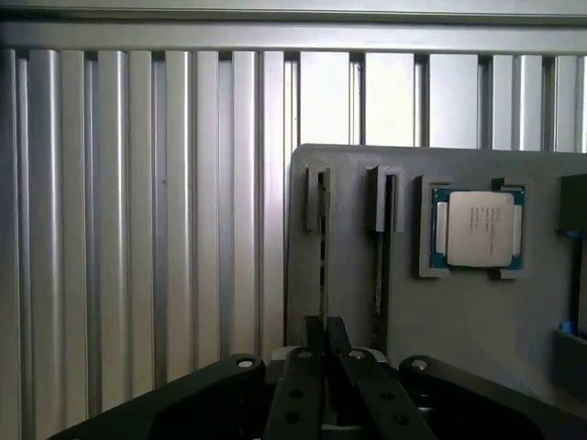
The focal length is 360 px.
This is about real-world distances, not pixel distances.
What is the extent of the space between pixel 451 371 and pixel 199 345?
161 mm

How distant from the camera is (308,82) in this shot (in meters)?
0.218

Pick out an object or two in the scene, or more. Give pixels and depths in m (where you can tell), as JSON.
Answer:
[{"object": "ram", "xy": [323, 248]}, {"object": "grey holder", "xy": [353, 276], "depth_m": 0.212}, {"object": "processor chip", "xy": [477, 230], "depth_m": 0.199}]

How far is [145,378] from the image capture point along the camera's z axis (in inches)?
8.52

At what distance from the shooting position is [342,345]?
11.9 centimetres

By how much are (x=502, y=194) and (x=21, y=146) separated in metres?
0.282

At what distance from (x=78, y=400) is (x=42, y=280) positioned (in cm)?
7.5

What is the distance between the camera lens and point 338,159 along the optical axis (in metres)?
0.212

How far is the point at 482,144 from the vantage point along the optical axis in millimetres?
224

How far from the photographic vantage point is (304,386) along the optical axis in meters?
0.089

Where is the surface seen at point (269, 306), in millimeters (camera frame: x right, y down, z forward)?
(-14, 50, 219)

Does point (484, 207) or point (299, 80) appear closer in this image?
point (484, 207)

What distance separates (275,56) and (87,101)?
0.384 ft

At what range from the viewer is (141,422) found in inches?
2.92

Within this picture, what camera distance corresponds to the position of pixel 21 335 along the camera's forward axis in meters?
0.216

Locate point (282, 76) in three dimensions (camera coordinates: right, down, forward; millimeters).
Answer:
(-6, -90, 218)
